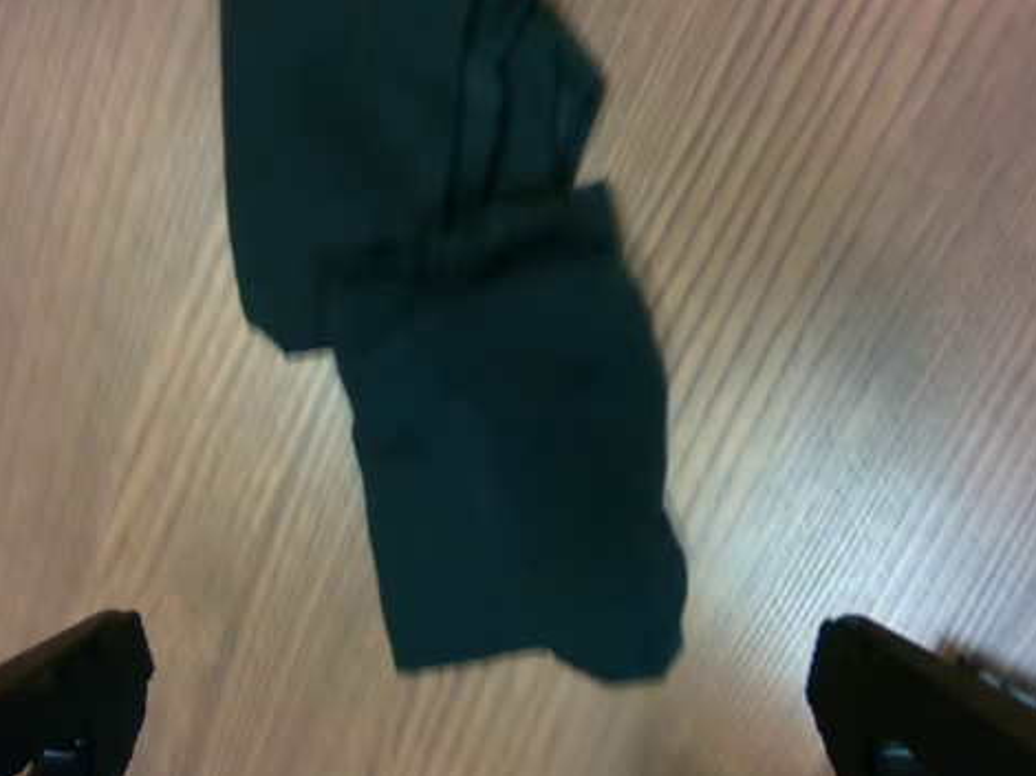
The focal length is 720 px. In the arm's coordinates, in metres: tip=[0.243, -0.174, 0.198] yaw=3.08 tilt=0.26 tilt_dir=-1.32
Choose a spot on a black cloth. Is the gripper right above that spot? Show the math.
Black cloth: pixel (428, 252)
Spot straight below the gripper: (521, 381)
Error right in the image ≈ -0.039 m
Error up in the image ≈ 0.052 m
Image right, in the arm's axes = (cos(yaw), sin(yaw)) = (cos(3.08), sin(3.08)) = (-0.998, 0.062)
Image up, in the arm's axes = (-sin(yaw), cos(yaw)) = (-0.062, -0.998)
Move = error right · image right + error up · image up = -0.039 · (-0.998, 0.062) + 0.052 · (-0.062, -0.998) = (0.036, -0.054) m
New position = tip + move = (0.243, -0.174) + (0.036, -0.054) = (0.279, -0.228) m
Length of the move = √(0.036² + (-0.054)²) = 0.065 m
Lined up (within 0.02 m)? 0.065 ≥ 0.02, so no
